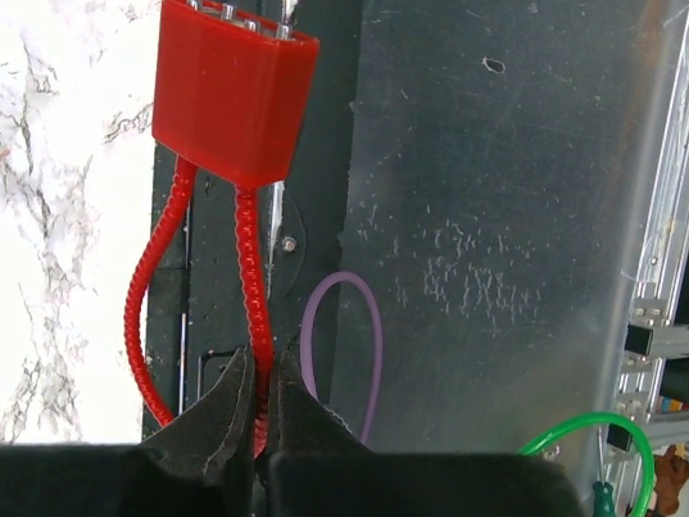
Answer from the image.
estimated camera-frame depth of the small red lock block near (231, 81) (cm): 9.8
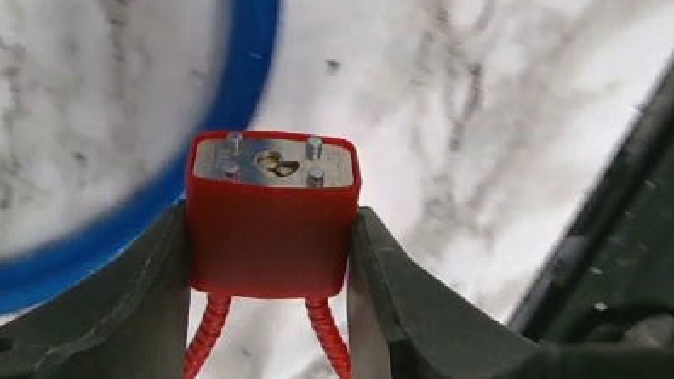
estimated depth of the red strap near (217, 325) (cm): 14.0
